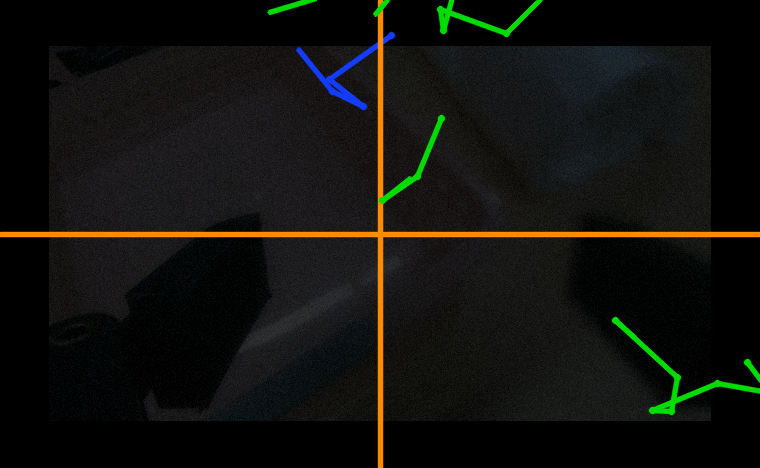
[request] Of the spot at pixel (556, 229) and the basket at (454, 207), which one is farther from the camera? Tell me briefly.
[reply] The spot at pixel (556, 229) is further away.
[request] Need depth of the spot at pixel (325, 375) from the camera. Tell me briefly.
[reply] Looks like 114 millimeters.
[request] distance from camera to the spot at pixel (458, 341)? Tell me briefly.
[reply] About 195 millimeters from the camera.
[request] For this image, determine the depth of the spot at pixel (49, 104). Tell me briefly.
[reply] 269 millimeters, roughly.
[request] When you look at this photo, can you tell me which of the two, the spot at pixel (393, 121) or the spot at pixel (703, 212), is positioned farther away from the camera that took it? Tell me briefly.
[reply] That's the spot at pixel (703, 212).
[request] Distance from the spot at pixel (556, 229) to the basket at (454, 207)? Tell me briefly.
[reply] That's roughly 96 millimeters.
